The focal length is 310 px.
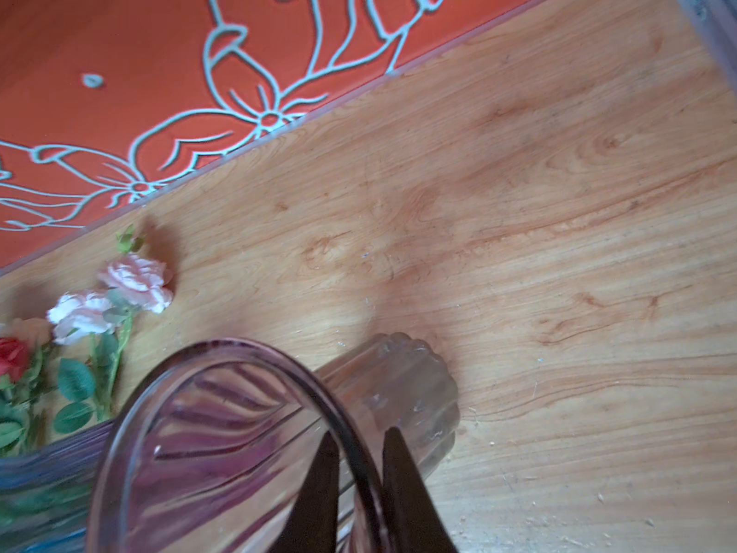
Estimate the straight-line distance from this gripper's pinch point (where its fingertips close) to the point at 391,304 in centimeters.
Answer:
20.5

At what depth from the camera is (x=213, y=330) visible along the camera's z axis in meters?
0.367

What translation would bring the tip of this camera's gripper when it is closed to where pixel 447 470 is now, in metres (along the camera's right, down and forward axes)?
(0.065, 0.100, 0.162)

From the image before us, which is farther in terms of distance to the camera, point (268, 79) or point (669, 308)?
point (268, 79)

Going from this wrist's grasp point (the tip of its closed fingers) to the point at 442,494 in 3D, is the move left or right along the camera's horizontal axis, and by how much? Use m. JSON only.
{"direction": "right", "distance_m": 0.061}

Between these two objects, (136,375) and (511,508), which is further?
(136,375)

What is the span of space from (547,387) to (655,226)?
0.142 metres

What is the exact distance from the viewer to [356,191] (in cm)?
33.4

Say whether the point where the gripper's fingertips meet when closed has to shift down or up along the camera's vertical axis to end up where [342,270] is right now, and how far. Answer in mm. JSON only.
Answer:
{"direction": "up", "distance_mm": 55}

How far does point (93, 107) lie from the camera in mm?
349

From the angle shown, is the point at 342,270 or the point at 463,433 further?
the point at 342,270

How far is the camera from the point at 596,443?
9.03 inches

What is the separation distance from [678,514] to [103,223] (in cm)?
72.1

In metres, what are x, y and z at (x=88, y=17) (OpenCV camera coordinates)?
(-0.259, -0.223, 0.276)

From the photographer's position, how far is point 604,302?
24.3 centimetres

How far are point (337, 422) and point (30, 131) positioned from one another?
52.4 centimetres

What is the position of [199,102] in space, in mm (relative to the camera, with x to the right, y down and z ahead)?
(-202, -193, 361)

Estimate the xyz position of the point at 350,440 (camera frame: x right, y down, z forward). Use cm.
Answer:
(-0.5, 3.8, 7.9)

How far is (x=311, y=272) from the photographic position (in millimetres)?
335

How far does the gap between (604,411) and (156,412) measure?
11.00 inches

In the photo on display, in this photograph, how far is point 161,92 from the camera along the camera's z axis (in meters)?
0.346

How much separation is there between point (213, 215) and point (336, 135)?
0.620 ft

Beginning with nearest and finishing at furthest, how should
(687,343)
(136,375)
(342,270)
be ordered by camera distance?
(687,343) < (342,270) < (136,375)

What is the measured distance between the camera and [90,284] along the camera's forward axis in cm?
46.7

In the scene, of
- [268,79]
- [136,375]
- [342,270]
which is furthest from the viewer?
[136,375]

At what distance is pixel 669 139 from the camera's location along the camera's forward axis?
24.7 cm

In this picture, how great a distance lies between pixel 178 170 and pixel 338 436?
19.14 inches
